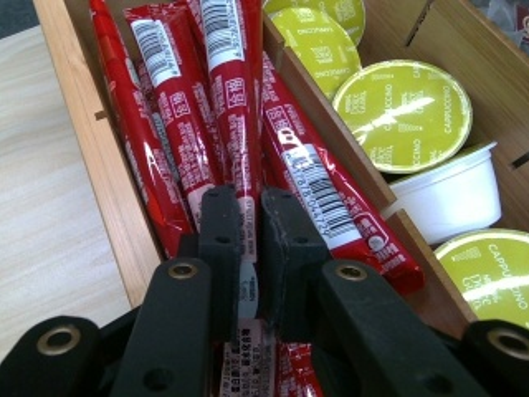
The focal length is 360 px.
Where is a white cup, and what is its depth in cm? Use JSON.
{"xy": [443, 194], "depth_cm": 12.7}
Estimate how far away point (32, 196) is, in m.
0.20
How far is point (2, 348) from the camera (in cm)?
16.9
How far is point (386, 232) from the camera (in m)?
0.10
